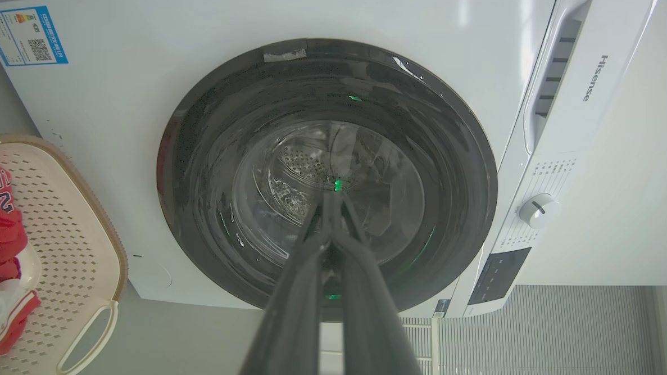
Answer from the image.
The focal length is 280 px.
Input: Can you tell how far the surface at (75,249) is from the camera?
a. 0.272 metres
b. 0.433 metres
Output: b.
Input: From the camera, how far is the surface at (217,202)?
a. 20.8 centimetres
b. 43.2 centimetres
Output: b.
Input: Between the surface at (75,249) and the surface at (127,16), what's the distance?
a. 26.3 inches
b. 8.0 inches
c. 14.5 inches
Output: c.
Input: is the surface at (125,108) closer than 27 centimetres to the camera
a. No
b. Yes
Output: a.
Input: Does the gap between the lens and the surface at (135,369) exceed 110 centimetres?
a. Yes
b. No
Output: b.
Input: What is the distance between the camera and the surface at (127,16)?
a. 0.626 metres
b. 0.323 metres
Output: b.
